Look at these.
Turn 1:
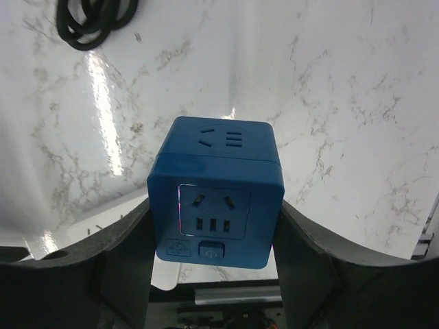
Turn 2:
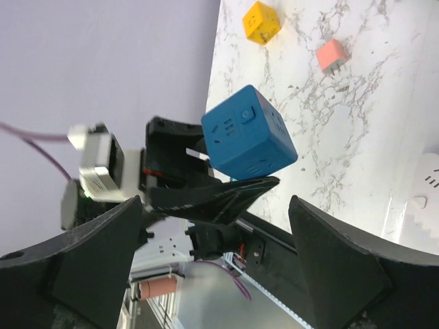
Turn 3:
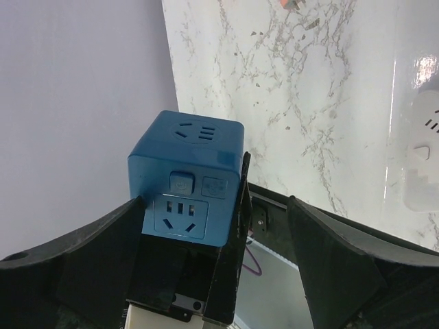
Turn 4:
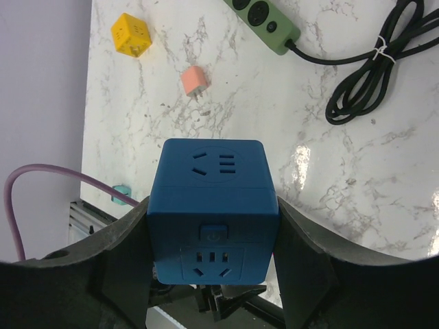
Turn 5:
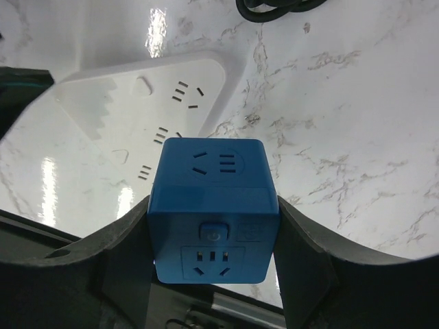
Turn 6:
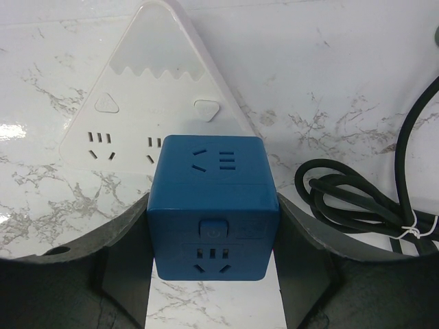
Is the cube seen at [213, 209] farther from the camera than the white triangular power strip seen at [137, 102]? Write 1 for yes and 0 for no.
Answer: 0
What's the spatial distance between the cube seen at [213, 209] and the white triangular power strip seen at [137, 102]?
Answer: 0.096 metres
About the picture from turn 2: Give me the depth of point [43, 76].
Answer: 0.663 metres
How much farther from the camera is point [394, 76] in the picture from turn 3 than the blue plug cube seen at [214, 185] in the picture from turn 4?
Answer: 0.197 metres
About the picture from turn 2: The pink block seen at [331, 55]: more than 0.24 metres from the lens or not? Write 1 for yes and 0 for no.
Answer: 1
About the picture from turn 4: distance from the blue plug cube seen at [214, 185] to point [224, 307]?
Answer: 0.298 metres
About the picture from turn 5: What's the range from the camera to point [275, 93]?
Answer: 0.232 metres
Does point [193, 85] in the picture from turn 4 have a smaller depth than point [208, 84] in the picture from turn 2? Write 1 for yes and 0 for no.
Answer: 1
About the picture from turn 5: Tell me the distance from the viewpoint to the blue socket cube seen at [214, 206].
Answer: 0.118 metres
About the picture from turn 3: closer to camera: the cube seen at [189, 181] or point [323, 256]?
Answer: point [323, 256]
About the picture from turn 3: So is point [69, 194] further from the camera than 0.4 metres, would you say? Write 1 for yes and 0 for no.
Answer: 1
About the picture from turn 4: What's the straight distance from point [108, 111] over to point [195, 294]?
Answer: 0.560 metres
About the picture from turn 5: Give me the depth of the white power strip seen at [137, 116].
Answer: 0.218 metres
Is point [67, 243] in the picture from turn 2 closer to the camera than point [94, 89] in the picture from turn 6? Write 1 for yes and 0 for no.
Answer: 1
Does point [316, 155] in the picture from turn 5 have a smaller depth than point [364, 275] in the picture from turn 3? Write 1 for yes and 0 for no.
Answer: 0
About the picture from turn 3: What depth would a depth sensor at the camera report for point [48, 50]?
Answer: 0.638 metres
